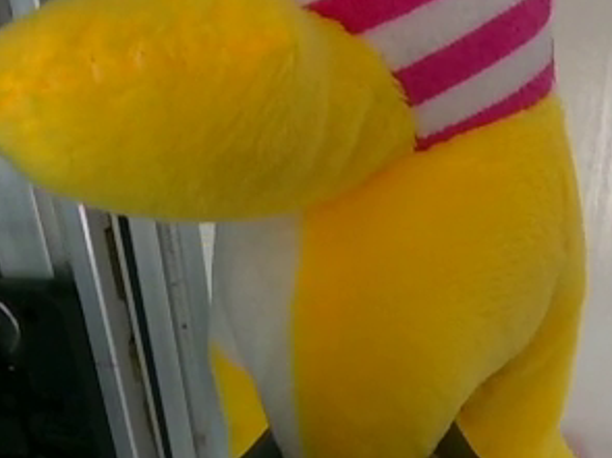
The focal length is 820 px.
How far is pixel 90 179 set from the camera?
3.33 inches

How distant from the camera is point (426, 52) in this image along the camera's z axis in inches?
4.23

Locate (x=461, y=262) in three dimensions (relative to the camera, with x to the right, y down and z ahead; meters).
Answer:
(0.021, 0.005, 0.109)

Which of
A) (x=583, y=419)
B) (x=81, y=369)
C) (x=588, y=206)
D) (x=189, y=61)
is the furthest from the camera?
(x=81, y=369)

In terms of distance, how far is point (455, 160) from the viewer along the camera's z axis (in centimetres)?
11.1

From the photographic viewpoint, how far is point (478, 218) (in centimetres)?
11.1

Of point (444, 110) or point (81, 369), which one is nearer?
point (444, 110)

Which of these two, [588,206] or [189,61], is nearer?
[189,61]

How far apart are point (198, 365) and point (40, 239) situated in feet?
0.242

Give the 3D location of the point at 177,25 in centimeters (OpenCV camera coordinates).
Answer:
(-1.2, -2.0, 8.4)

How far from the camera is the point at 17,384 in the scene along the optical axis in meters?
0.341

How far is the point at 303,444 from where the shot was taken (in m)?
0.103

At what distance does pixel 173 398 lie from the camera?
0.334 m

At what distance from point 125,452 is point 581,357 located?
0.191m

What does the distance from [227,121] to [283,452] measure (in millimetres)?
42

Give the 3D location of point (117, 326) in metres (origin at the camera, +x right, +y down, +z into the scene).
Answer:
(-0.072, 0.038, 0.323)

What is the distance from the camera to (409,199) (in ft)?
0.351

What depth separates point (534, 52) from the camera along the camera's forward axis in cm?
11.8

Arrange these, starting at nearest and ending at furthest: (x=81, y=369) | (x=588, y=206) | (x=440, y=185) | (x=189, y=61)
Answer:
(x=189, y=61) < (x=440, y=185) < (x=588, y=206) < (x=81, y=369)

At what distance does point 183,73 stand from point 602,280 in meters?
0.206

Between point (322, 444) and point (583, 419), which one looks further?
point (583, 419)

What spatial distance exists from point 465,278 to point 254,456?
0.036 meters
